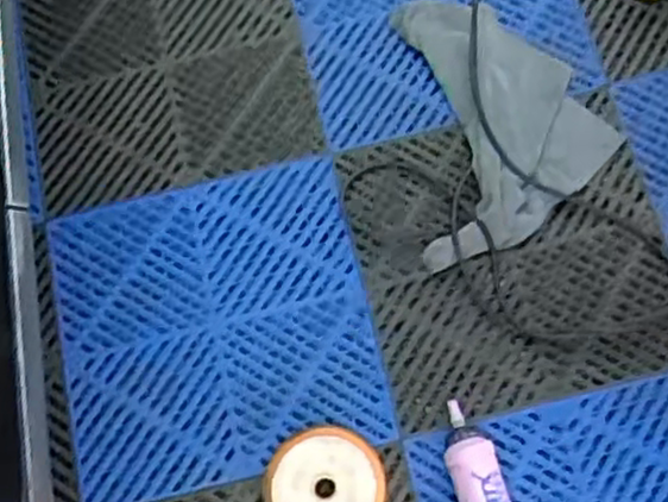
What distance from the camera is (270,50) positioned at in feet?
4.200

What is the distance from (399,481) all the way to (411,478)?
0.015m

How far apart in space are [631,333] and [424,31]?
52.8cm

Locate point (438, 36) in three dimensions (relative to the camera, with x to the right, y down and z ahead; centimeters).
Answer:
(15.3, -31.6, 128.1)

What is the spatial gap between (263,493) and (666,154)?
0.692 meters

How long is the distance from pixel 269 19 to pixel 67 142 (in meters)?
0.339

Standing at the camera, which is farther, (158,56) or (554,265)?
(158,56)

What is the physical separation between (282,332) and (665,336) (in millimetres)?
488

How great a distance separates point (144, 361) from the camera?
113.9cm

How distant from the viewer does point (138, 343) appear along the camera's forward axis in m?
1.148

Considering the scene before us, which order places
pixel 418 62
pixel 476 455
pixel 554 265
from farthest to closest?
1. pixel 418 62
2. pixel 554 265
3. pixel 476 455

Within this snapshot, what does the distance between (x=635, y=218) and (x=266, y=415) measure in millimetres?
547

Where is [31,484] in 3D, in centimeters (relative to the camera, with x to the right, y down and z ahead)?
(-27.4, 21.2, 80.6)

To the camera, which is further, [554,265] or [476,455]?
[554,265]

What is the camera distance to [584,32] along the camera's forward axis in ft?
4.093

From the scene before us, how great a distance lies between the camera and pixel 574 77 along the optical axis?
1223mm

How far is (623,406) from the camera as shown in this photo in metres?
1.062

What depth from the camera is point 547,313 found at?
111.9cm

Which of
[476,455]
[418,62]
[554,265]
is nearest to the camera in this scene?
[476,455]

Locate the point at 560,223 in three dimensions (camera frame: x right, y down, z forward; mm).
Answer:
(300, -37, 1147)

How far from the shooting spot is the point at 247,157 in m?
1.234

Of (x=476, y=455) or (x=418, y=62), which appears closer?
(x=476, y=455)

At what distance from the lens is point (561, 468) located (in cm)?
105.3
